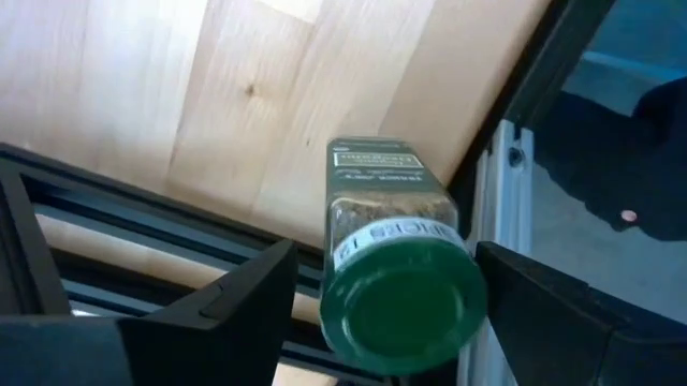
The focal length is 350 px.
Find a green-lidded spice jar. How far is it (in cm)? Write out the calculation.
Location: (399, 300)
Endpoints: (326, 254), (474, 261)
Size in pixels = √((474 − 326)² + (261 − 254)²) = 148 px
Physical size ≈ 3.8 cm
Distance = focal length × physical size / size in pixels = 350 × 3.8 / 148 = 9.0 cm
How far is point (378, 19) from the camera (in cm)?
16.0
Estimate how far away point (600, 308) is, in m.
0.06
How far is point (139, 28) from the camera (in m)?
0.16
